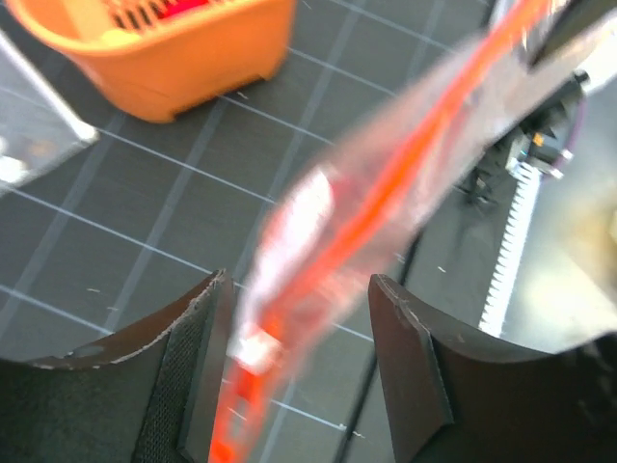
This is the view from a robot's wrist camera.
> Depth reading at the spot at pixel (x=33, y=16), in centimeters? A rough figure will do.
31
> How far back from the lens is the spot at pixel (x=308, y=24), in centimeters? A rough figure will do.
53
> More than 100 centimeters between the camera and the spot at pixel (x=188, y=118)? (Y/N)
N
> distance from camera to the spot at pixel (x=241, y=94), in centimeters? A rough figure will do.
50
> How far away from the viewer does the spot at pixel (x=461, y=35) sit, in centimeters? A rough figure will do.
55
